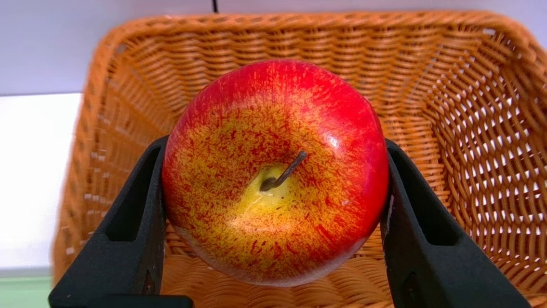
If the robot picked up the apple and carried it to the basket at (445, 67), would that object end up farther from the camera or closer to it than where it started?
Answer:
Farther.
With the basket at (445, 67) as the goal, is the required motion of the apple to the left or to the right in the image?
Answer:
Right.
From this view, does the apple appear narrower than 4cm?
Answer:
No.
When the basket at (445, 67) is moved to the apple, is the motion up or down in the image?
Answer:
Down.
